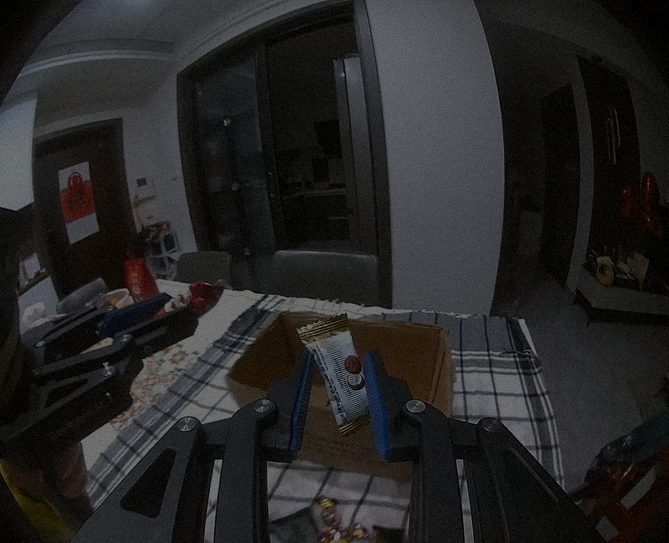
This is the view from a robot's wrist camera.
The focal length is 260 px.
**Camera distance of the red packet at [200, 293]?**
0.4 feet.

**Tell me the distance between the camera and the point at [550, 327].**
4.7 feet.

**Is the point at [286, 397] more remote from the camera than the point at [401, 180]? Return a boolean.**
False

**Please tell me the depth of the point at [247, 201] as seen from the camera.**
5.5 feet.

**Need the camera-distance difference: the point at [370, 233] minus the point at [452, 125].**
1.8 feet.

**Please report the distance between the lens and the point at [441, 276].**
4.4 feet.

